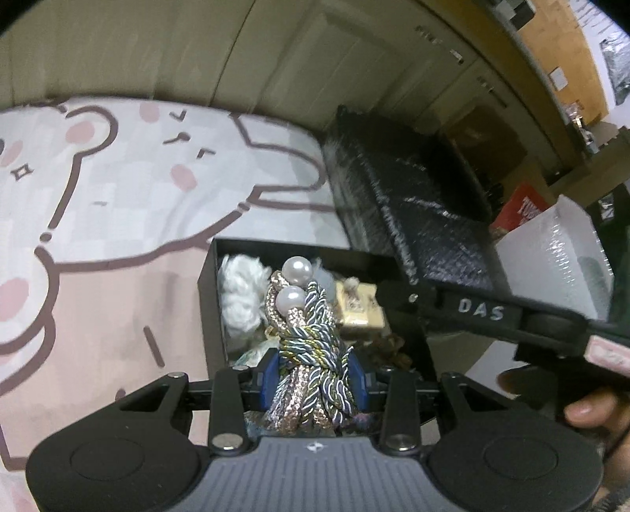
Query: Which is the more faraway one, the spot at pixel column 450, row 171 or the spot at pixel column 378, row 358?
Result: the spot at pixel column 450, row 171
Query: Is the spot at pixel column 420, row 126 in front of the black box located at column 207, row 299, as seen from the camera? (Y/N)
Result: N
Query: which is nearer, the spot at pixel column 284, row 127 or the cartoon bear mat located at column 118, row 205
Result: the cartoon bear mat located at column 118, row 205
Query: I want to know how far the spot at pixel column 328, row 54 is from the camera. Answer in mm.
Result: ~320mm
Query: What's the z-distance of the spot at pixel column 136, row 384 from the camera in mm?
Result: ~194mm
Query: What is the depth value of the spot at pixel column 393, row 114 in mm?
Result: ~446mm
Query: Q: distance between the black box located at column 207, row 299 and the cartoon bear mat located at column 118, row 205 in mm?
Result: ~152mm
